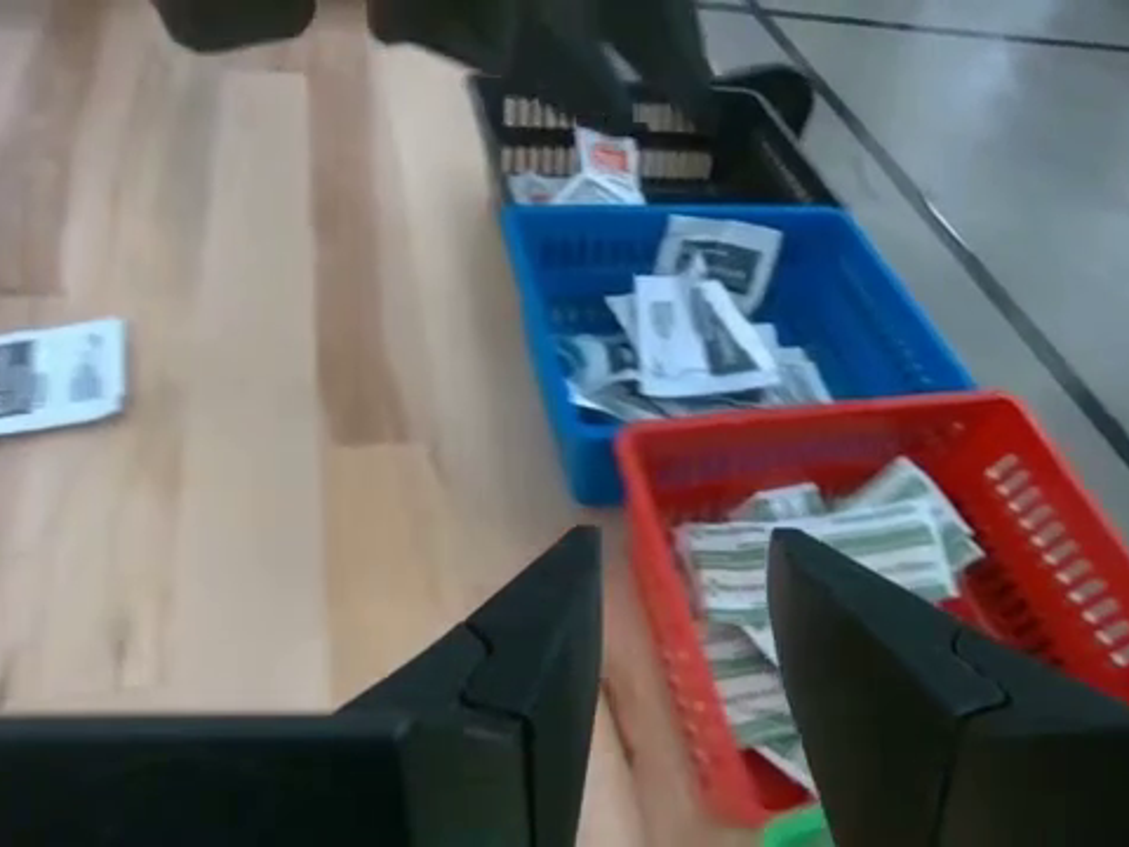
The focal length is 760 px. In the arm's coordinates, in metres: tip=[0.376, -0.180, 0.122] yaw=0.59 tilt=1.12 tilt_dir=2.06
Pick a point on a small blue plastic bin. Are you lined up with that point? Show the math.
Small blue plastic bin: at (859, 311)
Going straight down, the gripper lands at: (551, 826)
Gap right in the image ≈ 0.111 m
Gap up in the image ≈ 0.189 m
Image right, in the arm's axes = (cos(yaw), sin(yaw)) = (cos(0.59), sin(0.59)) = (0.831, 0.556)
Image up, in the arm's axes = (-sin(yaw), cos(yaw)) = (-0.556, 0.831)
Move = gap right × image right + gap up × image up = 0.111 × (0.831, 0.556) + 0.189 × (-0.556, 0.831) = (-0.013, 0.219) m
New position = tip + move = (0.376, -0.180) + (-0.013, 0.219) = (0.363, 0.039) m
Length of the move = √((-0.013)² + 0.219²) = 0.219 m
Lined up (within 0.02 m)? 0.219 ≥ 0.02, so no
